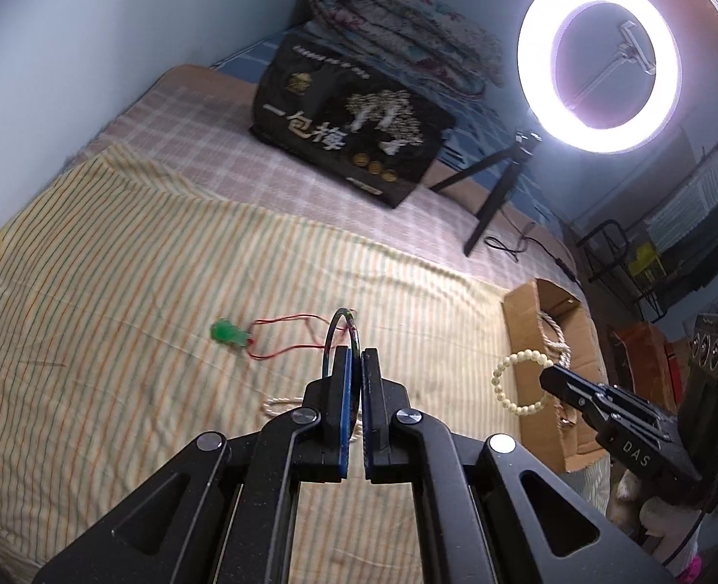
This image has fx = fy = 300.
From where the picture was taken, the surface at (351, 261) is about 31.5 cm away.
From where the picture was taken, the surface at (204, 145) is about 30.2 cm away.
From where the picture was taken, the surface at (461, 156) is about 65.0 cm away.
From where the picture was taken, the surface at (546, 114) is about 27.0 cm away.
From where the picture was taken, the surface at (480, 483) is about 6.5 cm away.
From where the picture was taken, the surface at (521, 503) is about 4.6 cm away.
